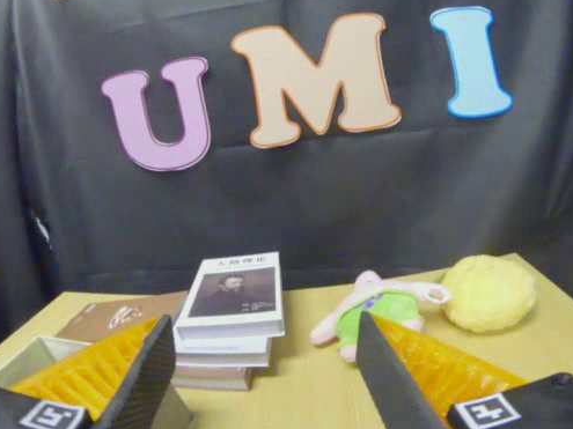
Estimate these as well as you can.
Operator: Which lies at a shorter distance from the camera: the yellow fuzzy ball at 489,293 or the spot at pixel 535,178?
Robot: The yellow fuzzy ball at 489,293.
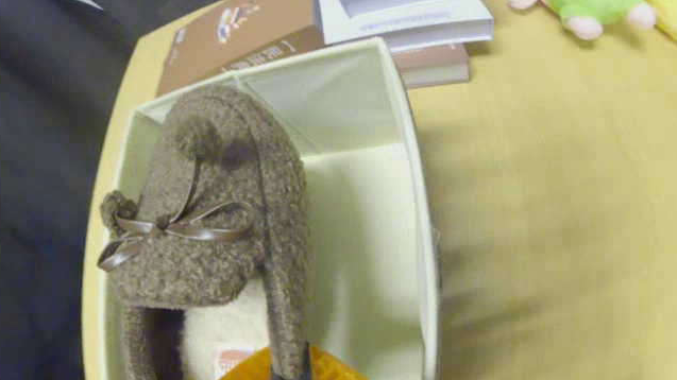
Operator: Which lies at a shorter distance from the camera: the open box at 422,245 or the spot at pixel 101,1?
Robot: The open box at 422,245.
